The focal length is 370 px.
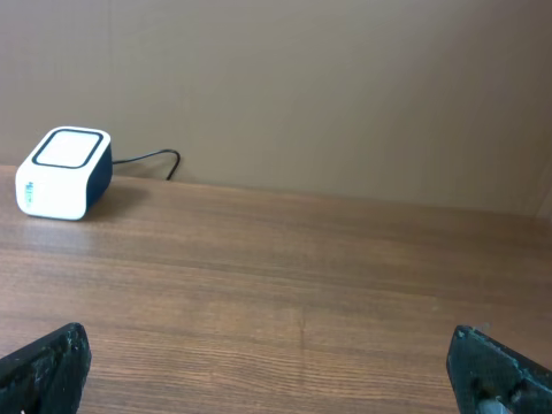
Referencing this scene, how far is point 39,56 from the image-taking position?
0.543 metres

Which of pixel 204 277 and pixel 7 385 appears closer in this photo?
pixel 7 385

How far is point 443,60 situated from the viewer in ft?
1.833

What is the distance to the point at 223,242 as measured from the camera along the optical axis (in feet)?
1.570

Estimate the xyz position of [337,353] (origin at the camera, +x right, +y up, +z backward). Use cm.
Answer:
(5.5, -13.2, -33.6)

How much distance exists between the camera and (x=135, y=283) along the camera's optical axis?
1.260 feet

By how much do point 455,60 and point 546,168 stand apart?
0.843ft

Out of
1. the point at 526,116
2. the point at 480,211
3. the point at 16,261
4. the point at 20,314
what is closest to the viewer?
the point at 20,314

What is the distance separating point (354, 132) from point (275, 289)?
0.315m

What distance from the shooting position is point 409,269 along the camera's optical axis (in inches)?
18.69

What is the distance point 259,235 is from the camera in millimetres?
504

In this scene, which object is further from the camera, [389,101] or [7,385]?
[389,101]

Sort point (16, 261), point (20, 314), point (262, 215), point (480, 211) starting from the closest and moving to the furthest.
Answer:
point (20, 314)
point (16, 261)
point (262, 215)
point (480, 211)

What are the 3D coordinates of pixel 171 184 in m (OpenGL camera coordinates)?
(-0.172, 0.037, -0.614)

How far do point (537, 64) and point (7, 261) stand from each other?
0.753m

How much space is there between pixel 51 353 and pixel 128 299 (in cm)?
30.6

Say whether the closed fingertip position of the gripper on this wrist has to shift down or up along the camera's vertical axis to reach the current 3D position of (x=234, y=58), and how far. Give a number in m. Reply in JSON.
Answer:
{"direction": "up", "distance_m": 0.255}

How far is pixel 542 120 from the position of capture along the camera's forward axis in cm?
59.9

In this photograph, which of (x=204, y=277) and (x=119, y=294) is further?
(x=204, y=277)

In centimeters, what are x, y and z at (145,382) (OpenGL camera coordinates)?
(-10.1, -13.5, -28.5)

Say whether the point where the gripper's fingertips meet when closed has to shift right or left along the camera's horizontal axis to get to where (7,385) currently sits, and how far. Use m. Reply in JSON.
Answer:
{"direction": "left", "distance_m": 0.046}

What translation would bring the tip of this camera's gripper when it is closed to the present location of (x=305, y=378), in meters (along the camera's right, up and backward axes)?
(0.026, -0.107, -0.211)

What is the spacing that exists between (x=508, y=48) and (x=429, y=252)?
32.7 centimetres

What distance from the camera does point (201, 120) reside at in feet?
1.934

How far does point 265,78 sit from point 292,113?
0.222 feet

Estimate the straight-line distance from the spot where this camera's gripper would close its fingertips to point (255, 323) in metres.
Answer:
0.272

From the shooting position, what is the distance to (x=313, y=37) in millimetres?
541
